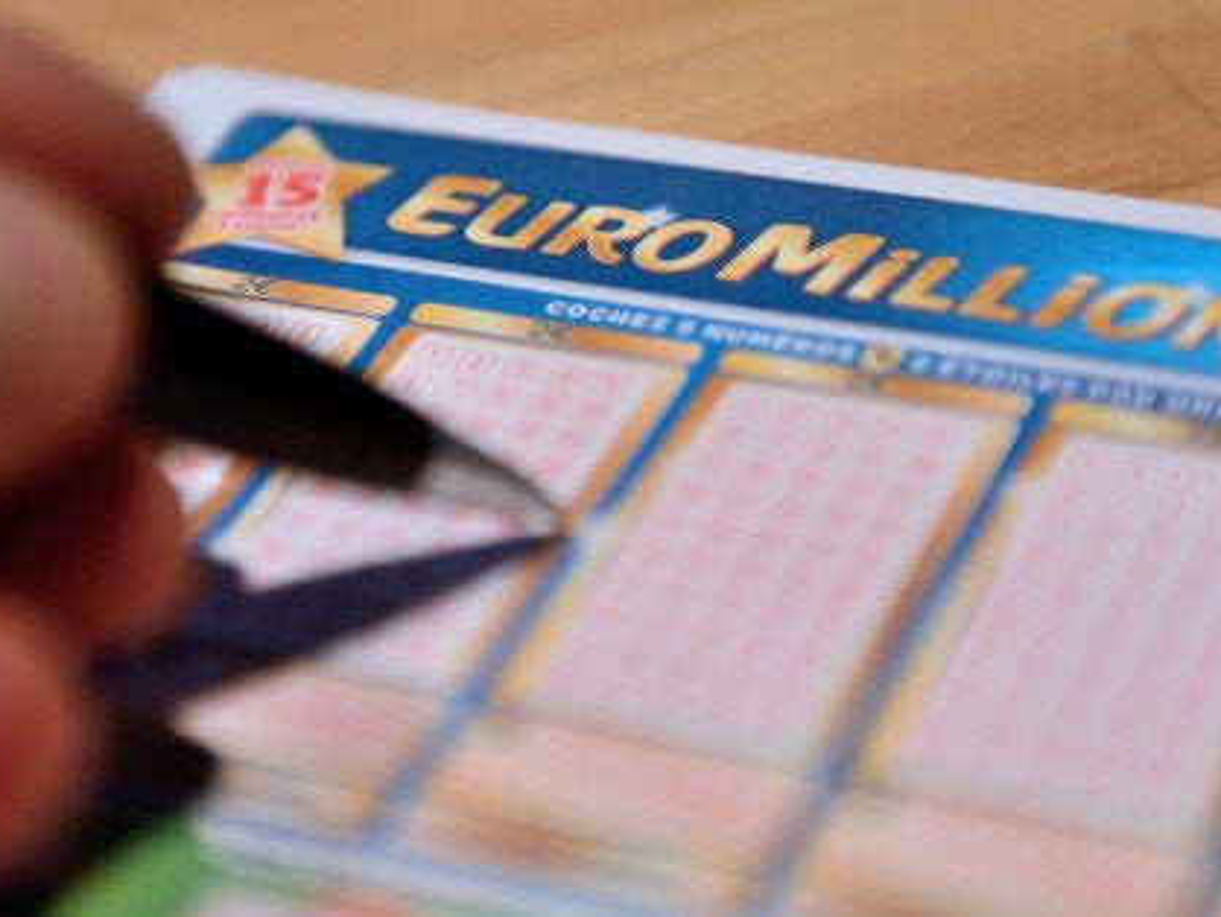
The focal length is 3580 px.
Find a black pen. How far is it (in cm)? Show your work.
Position in the image: (308, 413)
Endpoints: (144, 346), (556, 515)
Size in pixels = √((556 - 144)² + (515 - 346)²) = 445 px
True size ≈ 3.4 cm
Distance from the camera = focal length × true size / size in pixels = 3580 × 3.4 / 445 = 27.4 cm
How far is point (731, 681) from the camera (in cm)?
27.5
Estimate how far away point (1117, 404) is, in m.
0.293
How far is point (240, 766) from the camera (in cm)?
27.1
